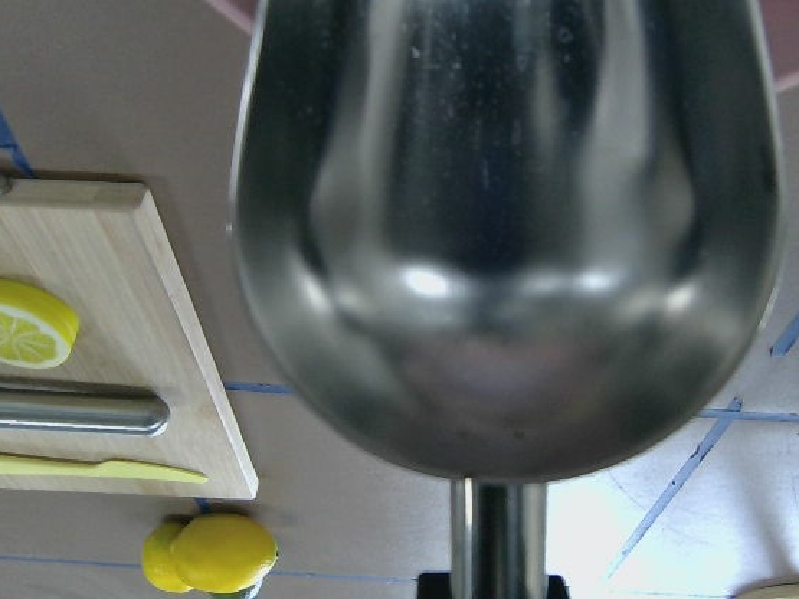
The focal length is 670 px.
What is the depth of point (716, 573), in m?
0.688
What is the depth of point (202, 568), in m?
0.569
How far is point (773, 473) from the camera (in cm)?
50.7
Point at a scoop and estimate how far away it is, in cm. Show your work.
Pixel: (506, 196)
Endpoints: (236, 253), (781, 253)
Apparent size = 781 - 236 = 545 px
True size ≈ 8.9 cm
Depth = focal length · true size / apparent size = 670 · 8.9 / 545 = 10.9 cm
